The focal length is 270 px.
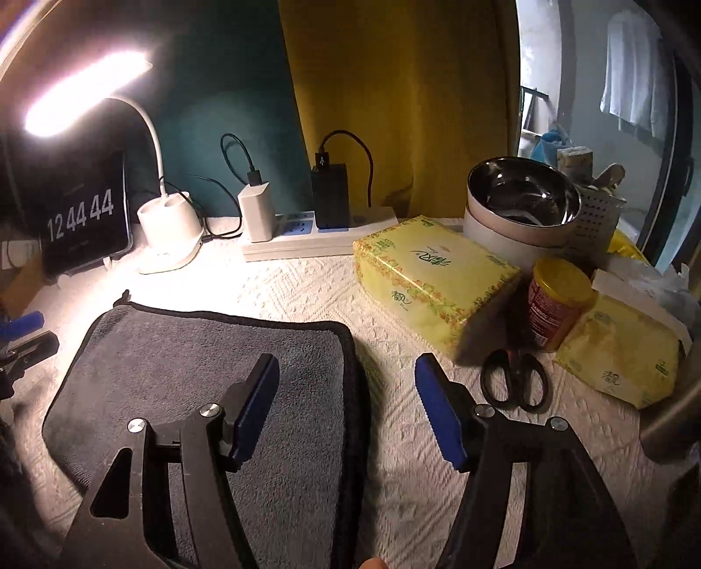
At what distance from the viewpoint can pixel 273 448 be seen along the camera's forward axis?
0.136 metres

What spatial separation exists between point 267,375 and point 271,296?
0.523 feet

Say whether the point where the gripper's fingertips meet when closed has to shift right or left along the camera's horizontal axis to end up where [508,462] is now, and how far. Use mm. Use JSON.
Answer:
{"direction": "right", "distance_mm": 41}

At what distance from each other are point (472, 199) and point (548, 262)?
0.287 feet

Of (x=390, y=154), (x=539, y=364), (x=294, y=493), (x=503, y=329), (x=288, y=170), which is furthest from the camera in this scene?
(x=288, y=170)

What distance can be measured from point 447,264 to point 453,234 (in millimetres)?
48

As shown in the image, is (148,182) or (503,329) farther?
(148,182)

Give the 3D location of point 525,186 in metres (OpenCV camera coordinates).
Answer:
(0.182, -0.102, 0.218)

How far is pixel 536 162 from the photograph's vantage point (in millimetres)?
215

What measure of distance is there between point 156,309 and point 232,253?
0.118 meters

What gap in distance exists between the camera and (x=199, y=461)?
51 millimetres

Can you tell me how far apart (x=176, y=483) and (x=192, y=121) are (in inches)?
15.02

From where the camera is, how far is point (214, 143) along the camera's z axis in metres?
0.285

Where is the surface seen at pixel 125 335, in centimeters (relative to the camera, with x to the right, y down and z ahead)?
(-22.9, 5.1, 20.8)

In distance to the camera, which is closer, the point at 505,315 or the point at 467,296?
the point at 467,296

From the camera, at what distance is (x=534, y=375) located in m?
0.166

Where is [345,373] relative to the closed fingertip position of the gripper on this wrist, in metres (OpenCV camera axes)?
(-0.001, 0.021, 0.042)

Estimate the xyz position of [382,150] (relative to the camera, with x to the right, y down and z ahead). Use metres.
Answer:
(0.043, -0.160, 0.288)

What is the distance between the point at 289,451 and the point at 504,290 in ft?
0.603

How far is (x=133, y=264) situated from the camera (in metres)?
0.310

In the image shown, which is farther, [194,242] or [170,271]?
[194,242]

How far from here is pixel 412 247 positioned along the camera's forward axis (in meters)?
0.217

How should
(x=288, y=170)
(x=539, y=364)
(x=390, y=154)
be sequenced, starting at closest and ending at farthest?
1. (x=539, y=364)
2. (x=390, y=154)
3. (x=288, y=170)

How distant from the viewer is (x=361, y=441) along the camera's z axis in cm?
14.2

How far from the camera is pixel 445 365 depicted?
0.188 m

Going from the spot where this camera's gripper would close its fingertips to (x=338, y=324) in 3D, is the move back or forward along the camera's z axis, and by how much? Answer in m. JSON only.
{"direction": "forward", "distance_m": 0.075}

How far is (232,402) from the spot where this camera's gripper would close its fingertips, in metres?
0.064
